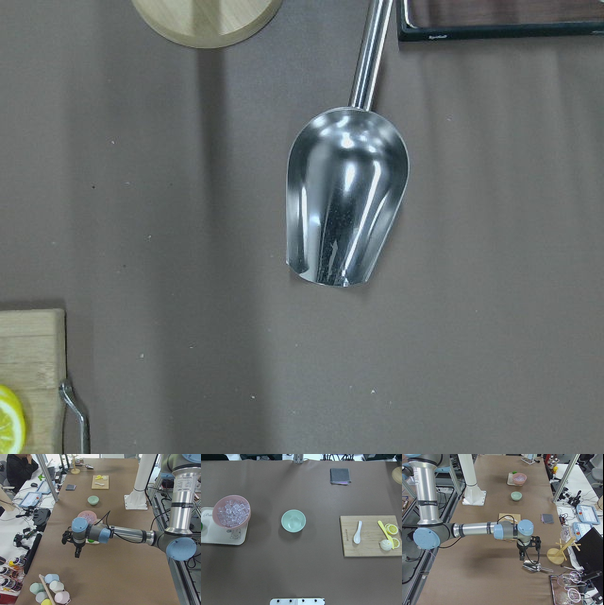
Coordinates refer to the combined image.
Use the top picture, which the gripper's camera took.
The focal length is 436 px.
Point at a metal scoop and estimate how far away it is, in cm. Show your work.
Location: (349, 209)
Edges: (295, 141), (405, 144)
Size in the image = √((405 − 295)² + (144 − 141)²) = 110 px
True size ≈ 8.7 cm
Distance from the camera = focal length × true size ÷ size in the image = 436 × 8.7 ÷ 110 = 34.5 cm
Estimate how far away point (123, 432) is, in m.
0.377
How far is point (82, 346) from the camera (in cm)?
38.2
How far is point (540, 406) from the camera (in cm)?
37.0
